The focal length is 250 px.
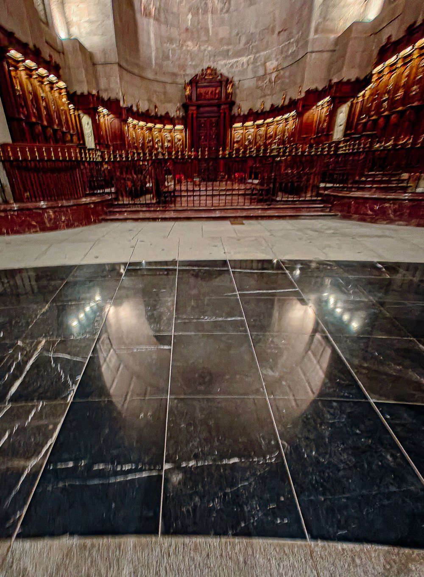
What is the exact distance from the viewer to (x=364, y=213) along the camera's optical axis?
5.51 metres

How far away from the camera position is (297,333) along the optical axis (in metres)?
1.89

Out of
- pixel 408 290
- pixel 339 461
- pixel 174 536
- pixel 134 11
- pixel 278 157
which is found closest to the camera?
pixel 174 536

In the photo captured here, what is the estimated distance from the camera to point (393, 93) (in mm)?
7270

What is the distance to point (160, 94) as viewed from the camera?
1191 cm

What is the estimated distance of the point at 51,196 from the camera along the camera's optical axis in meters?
5.18

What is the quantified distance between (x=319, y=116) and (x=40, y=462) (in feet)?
40.7

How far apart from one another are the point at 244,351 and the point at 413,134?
890 cm

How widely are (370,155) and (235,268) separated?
520 centimetres

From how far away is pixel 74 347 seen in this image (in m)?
1.77

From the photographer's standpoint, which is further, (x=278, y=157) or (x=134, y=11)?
(x=134, y=11)

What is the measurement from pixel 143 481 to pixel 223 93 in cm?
1475

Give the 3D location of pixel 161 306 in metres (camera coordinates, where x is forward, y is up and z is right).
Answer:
(2.29, -0.16, -0.47)

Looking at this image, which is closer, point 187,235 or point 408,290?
point 408,290

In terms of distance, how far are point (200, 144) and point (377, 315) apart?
13.0 metres

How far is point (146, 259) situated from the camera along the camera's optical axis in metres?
3.42

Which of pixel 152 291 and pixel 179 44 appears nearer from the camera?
pixel 152 291

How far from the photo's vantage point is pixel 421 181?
18.6 ft

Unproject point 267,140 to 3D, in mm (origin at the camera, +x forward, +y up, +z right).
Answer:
(11680, 7059, 2636)

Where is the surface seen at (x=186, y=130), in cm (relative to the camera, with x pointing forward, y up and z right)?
(1239, 798, -127)

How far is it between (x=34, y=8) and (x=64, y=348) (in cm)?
1121

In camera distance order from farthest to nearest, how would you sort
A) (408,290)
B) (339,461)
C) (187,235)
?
(187,235), (408,290), (339,461)

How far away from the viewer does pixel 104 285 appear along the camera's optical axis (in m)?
2.67
